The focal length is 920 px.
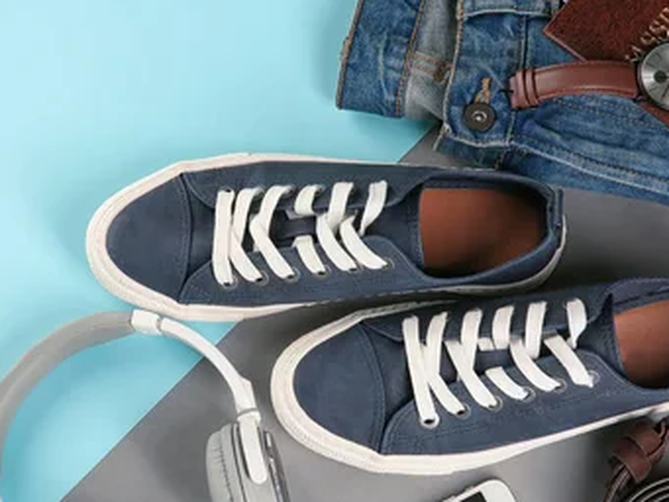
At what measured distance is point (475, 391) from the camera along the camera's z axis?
31.6 inches

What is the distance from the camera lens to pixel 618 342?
2.72 ft

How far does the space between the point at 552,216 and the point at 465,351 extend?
0.14 m

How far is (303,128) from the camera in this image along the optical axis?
2.92 ft

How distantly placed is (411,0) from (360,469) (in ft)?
1.37

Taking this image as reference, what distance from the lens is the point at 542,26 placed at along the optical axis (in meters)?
0.80

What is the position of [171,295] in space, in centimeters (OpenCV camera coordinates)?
(-15, 4, 82)

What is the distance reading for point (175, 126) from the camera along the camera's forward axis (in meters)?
0.88

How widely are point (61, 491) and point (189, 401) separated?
0.47ft

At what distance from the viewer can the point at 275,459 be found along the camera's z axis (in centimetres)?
72

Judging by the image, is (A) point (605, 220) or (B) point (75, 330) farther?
(A) point (605, 220)

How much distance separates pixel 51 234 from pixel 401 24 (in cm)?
37

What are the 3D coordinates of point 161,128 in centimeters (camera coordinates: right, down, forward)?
(-17, -12, 88)

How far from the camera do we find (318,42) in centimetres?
90

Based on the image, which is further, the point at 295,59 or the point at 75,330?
the point at 295,59

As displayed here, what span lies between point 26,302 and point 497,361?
43 centimetres

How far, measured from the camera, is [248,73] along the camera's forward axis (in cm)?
89

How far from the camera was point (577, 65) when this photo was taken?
0.77 meters

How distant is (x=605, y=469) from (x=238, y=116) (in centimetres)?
47

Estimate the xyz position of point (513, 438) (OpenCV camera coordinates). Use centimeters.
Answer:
(15, 16, 80)
